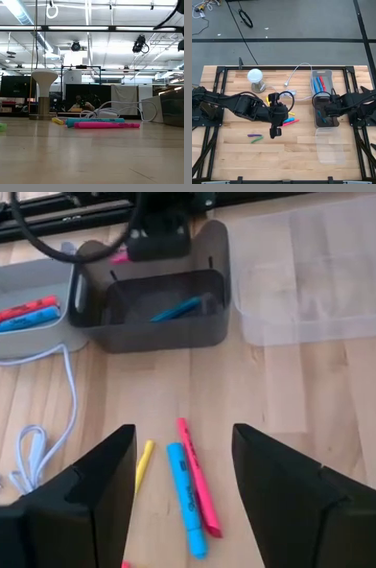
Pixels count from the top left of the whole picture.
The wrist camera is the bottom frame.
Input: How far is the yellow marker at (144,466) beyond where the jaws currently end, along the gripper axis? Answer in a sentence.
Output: The approach depth from the fingertips to the yellow marker at (144,466) is about 24.4 cm.
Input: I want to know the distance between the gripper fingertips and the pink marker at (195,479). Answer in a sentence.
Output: The distance separating the pink marker at (195,479) from the fingertips is 28.1 cm.
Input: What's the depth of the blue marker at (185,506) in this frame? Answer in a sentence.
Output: The camera's distance to the blue marker at (185,506) comes out to 36.0 cm.
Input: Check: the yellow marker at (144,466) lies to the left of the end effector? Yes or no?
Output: yes
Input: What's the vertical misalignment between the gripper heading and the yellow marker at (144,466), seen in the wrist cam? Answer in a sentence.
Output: The end-effector-frame vertical offset from the gripper line to the yellow marker at (144,466) comes out to 17.2 cm down.
